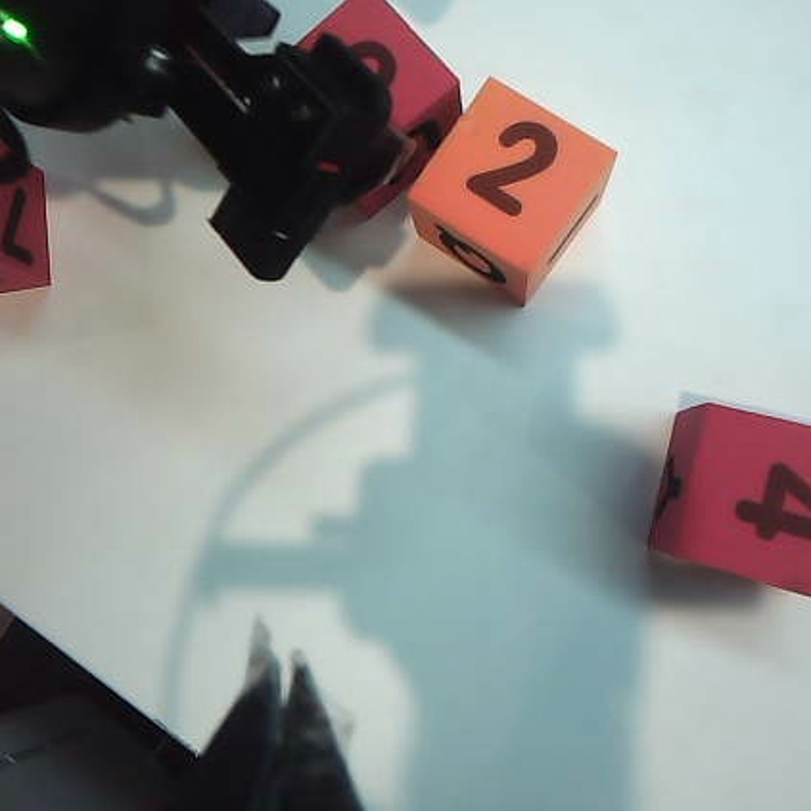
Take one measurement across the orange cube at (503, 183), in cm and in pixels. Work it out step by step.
True size ~ 5.3 cm
Endpoints: (444, 143), (574, 231)
Size in the image = sqrt((574 - 444)**2 + (231 - 143)**2) = 157 px
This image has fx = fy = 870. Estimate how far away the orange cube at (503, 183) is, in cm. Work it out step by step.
Depth = focal length * true size / size in the image = 870 * 5.3 / 157 = 29.4 cm
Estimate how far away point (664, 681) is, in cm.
30.8
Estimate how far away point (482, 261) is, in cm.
30.9
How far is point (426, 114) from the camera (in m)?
0.302
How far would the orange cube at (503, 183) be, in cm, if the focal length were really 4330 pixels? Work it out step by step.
Depth = focal length * true size / size in the image = 4330 * 5.3 / 157 = 146.2 cm
